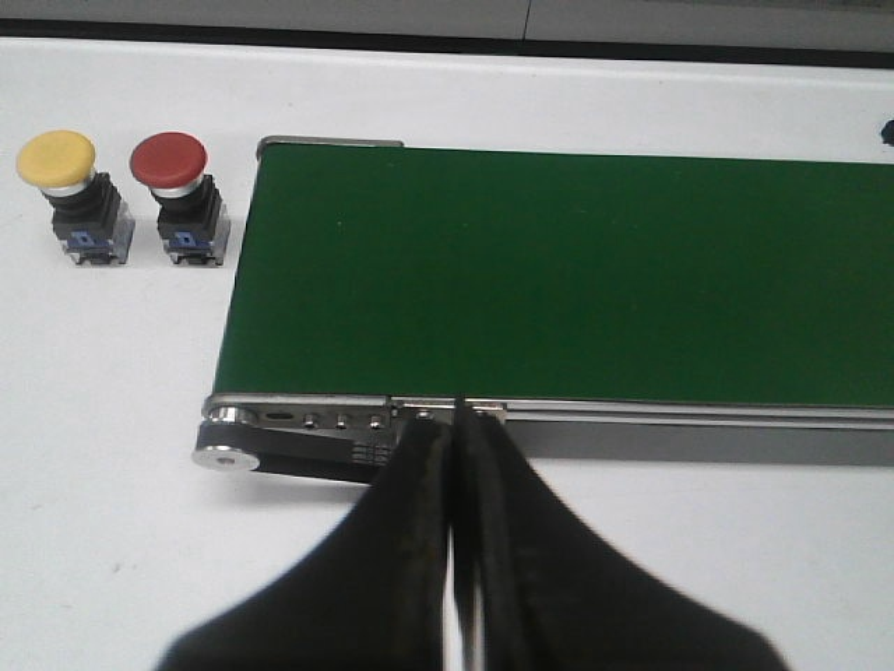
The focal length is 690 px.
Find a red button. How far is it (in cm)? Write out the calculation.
Position in the image: (169, 160)
Edge pixels: (132, 160), (206, 160)
Size in pixels = 206 - 132 = 74 px
Actual size ~ 3.7 cm
Distance = focal length * actual size / size in pixels = 690 * 3.7 / 74 = 34.5 cm
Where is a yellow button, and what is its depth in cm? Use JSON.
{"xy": [57, 160], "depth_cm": 35.8}
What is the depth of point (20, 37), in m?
0.514
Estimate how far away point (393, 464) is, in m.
0.093
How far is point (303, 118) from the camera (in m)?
0.486
